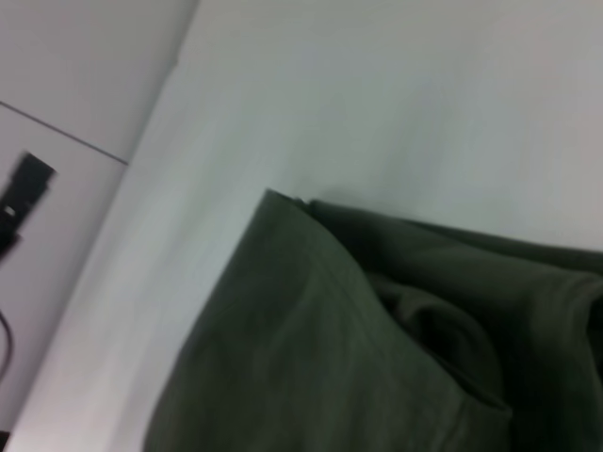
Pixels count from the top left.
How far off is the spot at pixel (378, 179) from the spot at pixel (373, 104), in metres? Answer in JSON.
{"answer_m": 0.067}
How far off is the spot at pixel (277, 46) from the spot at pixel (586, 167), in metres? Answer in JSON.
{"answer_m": 0.389}
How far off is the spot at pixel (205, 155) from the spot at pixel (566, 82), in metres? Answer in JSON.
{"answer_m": 0.407}
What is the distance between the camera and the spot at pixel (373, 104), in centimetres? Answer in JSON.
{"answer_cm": 39.6}
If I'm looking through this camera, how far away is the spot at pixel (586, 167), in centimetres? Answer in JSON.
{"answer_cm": 24.9}
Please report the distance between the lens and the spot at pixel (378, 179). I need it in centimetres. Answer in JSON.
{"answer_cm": 35.8}
